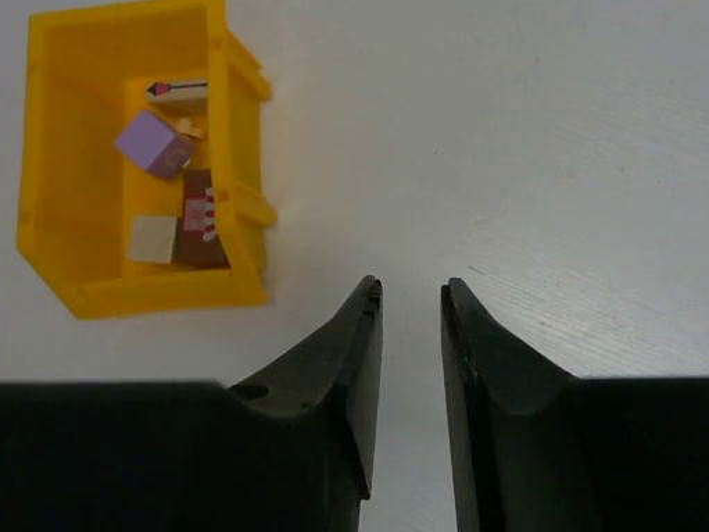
The purple cube at <150, 142> should sit in the middle of the final image. Adding canvas is not allowed, only trimming: which side, left or right?
Right.
If the photo were rotated a quarter turn clockwise, would the purple cube at <150, 142> end up nearer the top or bottom?
Top.
Scanning sideways across the image, starting from which edge, right or left, would the yellow bin at <95, 59> turn up later?
Right.
Would the claim that the purple cube at <150, 142> is smaller than the yellow bin at <95, 59> be incorrect for the real objects?
No.
